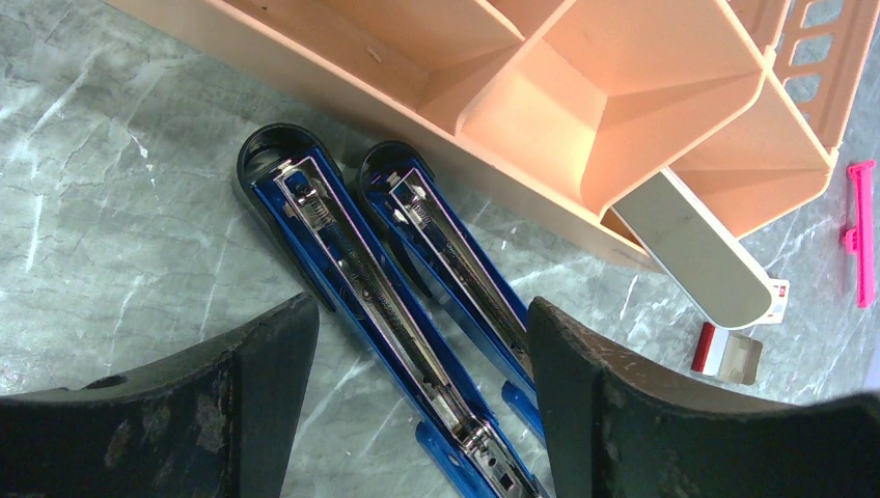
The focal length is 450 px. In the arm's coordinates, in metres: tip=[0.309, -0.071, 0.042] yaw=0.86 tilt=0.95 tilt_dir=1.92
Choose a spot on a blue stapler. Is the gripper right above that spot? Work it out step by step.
Blue stapler: at (444, 261)
Spot straight below the gripper: (401, 297)
Offset right in the picture ≈ 0.016 m
Offset up in the picture ≈ 0.012 m
Picture right, in the arm's axes = (cos(yaw), sin(yaw)) = (cos(0.86), sin(0.86)) = (0.652, 0.758)
Picture up, in the arm's axes = (-sin(yaw), cos(yaw)) = (-0.758, 0.652)
Move = offset right × picture right + offset up × picture up = 0.016 × (0.652, 0.758) + 0.012 × (-0.758, 0.652) = (0.001, 0.020) m
Goal = tip + move = (0.309, -0.071) + (0.001, 0.020) = (0.310, -0.051) m
Distance to move = √(0.001² + 0.020²) = 0.02002 m
Lined up (within 0.02 m)? 0.02002 ≥ 0.02, so no
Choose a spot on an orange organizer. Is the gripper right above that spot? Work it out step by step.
Orange organizer: at (554, 98)
Spot straight below the gripper: (401, 297)
Offset right in the picture ≈ 0.067 m
Offset up in the picture ≈ 0.077 m
Picture right, in the arm's axes = (cos(yaw), sin(yaw)) = (cos(0.86), sin(0.86)) = (0.652, 0.758)
Picture up, in the arm's axes = (-sin(yaw), cos(yaw)) = (-0.758, 0.652)
Move = offset right × picture right + offset up × picture up = 0.067 × (0.652, 0.758) + 0.077 × (-0.758, 0.652) = (-0.015, 0.101) m
Goal = tip + move = (0.309, -0.071) + (-0.015, 0.101) = (0.294, 0.030) m
Distance to move = √((-0.015)² + 0.101²) = 0.102 m
Lined up (within 0.02 m)? 0.102 ≥ 0.02, so no
